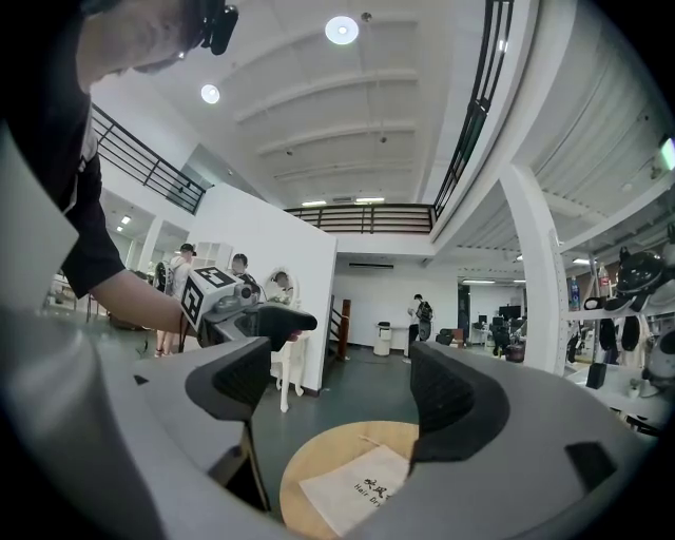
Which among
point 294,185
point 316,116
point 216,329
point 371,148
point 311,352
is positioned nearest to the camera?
point 216,329

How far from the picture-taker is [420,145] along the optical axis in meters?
3.583

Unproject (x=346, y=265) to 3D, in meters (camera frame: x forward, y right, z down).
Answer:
(4.568, 0.170, 0.040)

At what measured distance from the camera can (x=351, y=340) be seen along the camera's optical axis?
408.4cm

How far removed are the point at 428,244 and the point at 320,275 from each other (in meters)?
2.531

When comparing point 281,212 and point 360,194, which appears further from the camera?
point 360,194

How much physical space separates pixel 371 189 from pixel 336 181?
4.788ft

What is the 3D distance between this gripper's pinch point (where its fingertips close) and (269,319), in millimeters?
184

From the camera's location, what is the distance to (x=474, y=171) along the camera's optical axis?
1286 mm

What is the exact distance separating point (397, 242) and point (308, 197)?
5.256 metres

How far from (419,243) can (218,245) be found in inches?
151.73

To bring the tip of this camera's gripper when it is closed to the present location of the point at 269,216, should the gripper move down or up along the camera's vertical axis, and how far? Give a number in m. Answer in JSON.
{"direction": "up", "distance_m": 0.824}

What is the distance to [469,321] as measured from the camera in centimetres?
495.2

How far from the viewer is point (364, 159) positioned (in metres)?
4.880

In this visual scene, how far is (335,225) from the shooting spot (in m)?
3.952

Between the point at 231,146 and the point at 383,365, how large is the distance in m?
7.095

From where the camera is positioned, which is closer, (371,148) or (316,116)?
(316,116)

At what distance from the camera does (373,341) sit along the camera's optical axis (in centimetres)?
395.8

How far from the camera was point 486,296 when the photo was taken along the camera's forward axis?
4.890 metres

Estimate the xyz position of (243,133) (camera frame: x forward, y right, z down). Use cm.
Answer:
(387.3, -317.8, -425.9)

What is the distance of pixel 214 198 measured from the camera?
3.005 m

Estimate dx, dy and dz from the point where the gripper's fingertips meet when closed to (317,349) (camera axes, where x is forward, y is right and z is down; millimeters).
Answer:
(1674, -264, 980)

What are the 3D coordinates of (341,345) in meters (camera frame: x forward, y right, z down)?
(3.114, 0.014, 1.698)

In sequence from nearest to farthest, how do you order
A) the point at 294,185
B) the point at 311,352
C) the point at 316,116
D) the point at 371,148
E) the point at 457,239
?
the point at 311,352
the point at 457,239
the point at 316,116
the point at 371,148
the point at 294,185

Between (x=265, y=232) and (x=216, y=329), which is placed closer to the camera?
(x=216, y=329)

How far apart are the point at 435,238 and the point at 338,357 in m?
3.147

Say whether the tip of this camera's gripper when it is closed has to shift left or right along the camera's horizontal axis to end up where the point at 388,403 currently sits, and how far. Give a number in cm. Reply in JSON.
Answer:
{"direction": "right", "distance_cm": 60.3}
